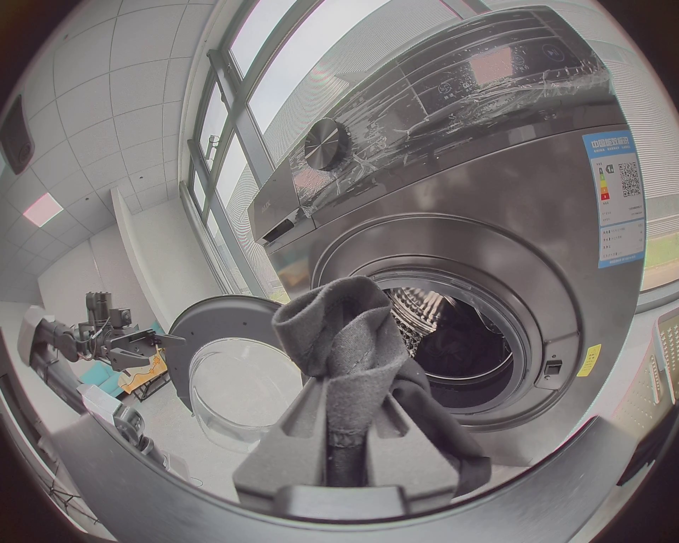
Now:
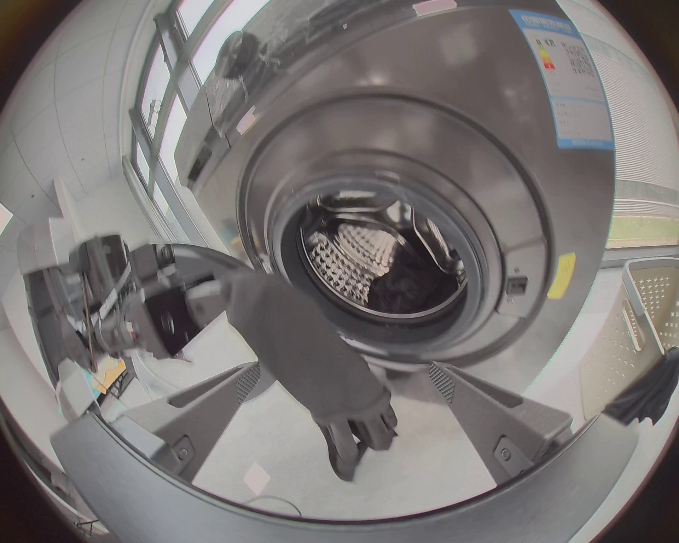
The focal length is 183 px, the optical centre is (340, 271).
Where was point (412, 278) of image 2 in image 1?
[461, 341]
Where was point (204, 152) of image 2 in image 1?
[286, 223]
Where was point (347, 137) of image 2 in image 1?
[429, 246]
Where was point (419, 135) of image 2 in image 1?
[490, 255]
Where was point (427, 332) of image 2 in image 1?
[472, 395]
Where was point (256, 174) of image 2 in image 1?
[337, 254]
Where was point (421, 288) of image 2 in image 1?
[469, 350]
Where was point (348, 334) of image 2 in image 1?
hidden
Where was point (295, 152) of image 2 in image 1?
[378, 247]
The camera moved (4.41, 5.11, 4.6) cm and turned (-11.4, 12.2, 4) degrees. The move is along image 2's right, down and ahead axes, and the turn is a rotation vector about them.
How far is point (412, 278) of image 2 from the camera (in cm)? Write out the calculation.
In image 1: (461, 341)
Lens distortion: too large to triangulate
Depth by eye ≈ 41.0 cm
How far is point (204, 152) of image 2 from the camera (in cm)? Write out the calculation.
In image 1: (286, 223)
Lens distortion: too large to triangulate
Depth by eye ≈ 20.4 cm
